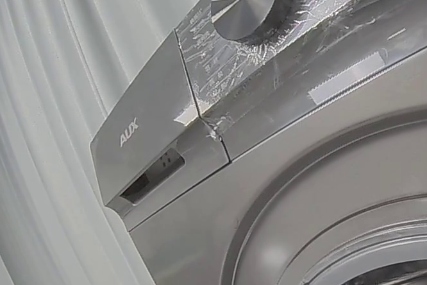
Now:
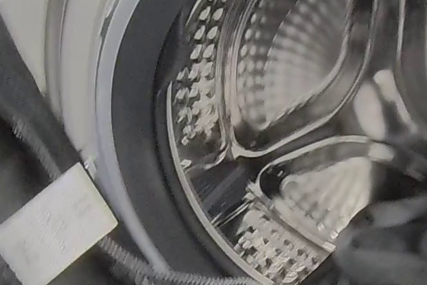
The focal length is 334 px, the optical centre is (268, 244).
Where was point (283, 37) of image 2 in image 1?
hidden
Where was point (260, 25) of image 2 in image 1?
hidden
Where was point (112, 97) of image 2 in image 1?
out of view
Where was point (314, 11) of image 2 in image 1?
hidden
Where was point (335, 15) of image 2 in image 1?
out of view
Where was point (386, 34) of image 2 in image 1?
out of view
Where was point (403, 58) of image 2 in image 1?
out of view
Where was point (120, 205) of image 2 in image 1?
out of view
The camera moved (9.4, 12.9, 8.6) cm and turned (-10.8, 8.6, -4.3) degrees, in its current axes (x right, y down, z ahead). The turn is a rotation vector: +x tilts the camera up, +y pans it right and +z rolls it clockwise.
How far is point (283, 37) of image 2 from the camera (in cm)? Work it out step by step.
Match in image 1: hidden, so can't triangulate
Depth ≈ 42.8 cm
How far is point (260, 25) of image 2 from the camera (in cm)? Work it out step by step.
Match in image 1: hidden, so can't triangulate
Depth ≈ 42.8 cm
